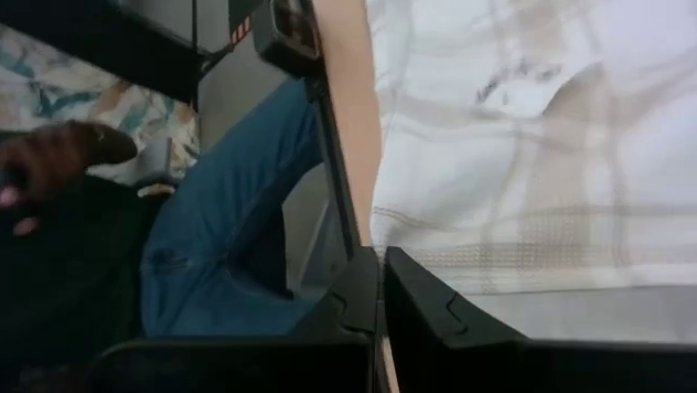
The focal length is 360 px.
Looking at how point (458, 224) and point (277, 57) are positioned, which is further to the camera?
point (277, 57)

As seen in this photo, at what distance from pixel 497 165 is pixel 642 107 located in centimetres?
6.2

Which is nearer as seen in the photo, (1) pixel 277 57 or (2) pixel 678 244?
(2) pixel 678 244

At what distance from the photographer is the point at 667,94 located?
0.478ft

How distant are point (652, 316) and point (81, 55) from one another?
2309 millimetres

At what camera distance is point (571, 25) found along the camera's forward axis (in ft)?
0.57

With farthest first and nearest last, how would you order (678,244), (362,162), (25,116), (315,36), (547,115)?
(25,116) → (315,36) → (362,162) → (547,115) → (678,244)

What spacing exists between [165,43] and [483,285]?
2411 mm

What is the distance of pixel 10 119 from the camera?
156.6 cm

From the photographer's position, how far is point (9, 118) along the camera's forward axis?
1564mm

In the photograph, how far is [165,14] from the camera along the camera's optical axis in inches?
95.98

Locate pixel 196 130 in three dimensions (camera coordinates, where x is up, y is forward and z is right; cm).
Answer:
(40.1, 219.5, -92.8)

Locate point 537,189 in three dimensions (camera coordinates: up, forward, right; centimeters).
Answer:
(0.3, 16.1, 8.5)

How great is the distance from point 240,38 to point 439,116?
7.096 ft

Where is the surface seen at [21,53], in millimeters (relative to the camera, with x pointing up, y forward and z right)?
(657, 1652, -1504)

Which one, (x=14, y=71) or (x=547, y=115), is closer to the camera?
(x=547, y=115)

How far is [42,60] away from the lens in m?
1.70

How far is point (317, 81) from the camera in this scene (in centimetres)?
29.1

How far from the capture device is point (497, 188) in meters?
0.17

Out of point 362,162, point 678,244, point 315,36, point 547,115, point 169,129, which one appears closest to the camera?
point 678,244

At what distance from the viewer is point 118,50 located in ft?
6.21

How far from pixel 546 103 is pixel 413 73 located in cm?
8.2

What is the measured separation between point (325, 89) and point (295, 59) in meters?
0.03
